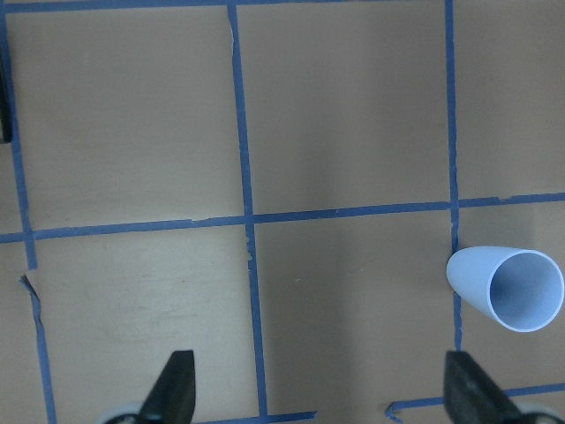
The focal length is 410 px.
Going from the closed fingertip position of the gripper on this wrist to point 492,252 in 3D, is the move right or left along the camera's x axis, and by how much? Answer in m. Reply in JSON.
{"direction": "right", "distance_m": 0.196}

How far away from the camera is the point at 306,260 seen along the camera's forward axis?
47.7cm

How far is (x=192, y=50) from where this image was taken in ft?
1.481

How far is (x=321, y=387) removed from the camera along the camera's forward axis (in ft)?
1.603

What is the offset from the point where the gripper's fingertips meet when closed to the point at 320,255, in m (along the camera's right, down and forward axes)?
(0.030, -0.008, 0.317)

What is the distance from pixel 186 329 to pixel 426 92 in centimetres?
39.0

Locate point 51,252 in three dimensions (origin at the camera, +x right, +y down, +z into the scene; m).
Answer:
(-0.260, 0.043, 0.457)

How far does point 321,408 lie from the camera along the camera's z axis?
49.0 centimetres

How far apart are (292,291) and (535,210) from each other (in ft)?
1.009

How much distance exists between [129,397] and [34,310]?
146 mm

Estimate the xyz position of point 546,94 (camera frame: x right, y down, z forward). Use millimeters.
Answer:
(310, -141, 483)

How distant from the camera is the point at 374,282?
48.4 cm

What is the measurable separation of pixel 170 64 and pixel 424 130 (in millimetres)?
296

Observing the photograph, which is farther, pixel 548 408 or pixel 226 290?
pixel 548 408

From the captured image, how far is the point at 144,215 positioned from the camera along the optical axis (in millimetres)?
461

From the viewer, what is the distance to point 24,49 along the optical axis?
43.9cm

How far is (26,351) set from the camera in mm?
462

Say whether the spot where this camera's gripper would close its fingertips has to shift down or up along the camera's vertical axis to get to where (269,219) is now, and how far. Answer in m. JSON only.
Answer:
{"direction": "up", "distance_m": 0.051}

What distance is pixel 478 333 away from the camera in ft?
1.632

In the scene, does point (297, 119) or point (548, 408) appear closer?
point (297, 119)

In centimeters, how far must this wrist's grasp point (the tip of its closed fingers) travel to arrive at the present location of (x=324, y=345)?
34.1

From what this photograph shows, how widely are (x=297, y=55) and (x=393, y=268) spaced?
27.0cm

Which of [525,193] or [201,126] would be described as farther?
[525,193]

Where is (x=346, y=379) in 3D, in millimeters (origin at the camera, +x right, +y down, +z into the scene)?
(74, 198, 490)

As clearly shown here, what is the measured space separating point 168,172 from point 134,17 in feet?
0.563
